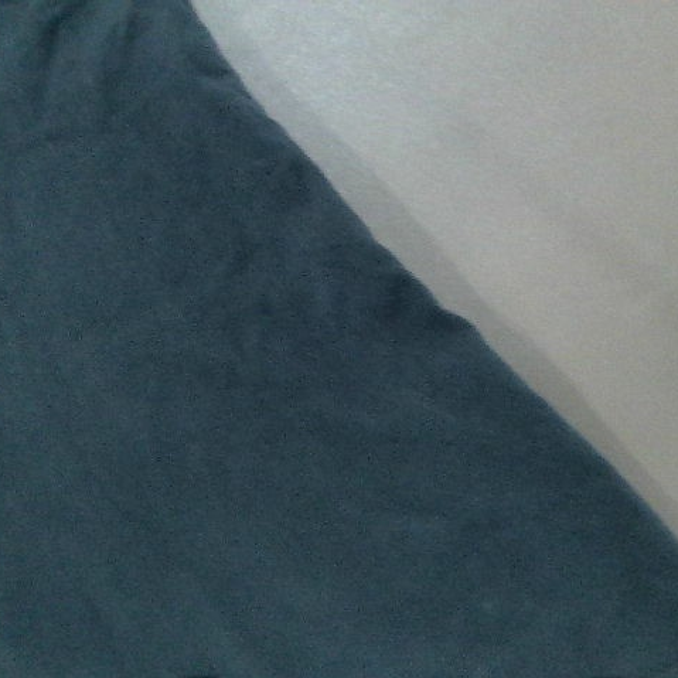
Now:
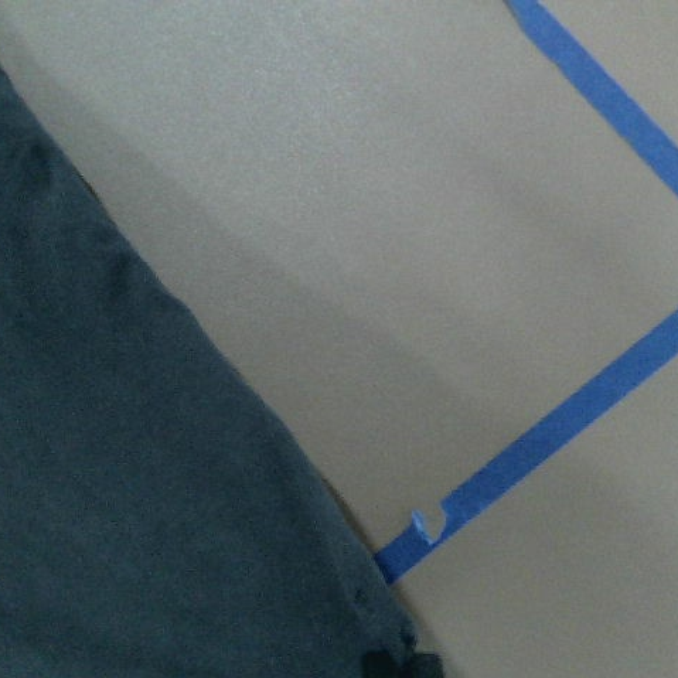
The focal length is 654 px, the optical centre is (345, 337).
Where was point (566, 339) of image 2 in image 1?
out of view
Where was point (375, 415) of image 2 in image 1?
[673, 464]
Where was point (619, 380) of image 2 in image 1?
out of view
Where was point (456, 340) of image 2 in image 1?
out of view
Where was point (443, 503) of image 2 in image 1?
out of view
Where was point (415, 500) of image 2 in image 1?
out of view
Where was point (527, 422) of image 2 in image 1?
out of view
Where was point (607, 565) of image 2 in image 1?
out of view
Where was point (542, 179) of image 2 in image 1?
out of view
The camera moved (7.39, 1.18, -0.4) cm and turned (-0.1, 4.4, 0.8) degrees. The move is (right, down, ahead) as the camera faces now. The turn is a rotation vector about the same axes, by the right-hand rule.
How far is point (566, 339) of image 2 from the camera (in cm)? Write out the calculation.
Same point in image 1: out of view, so can't triangulate
Depth ≈ 20.0 cm
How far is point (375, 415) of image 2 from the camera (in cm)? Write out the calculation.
Same point in image 1: (673, 464)
Lens distortion: small
Without the rotation = (673, 464) rotated by (0.1, -4.4, -0.8) degrees = (614, 454)
Shift in x = 614 - 375 = 239 px
Pixels from centre = 614 - 345 = 269 px
Depth = (focal length · move right - pixels from centre · move ahead) / shift = (654 · 7.39 - 269 · (-0.4)) / 239 = (4833.06 - (-107.6)) / 239 = 4940.66 / 239 = 20.7 cm
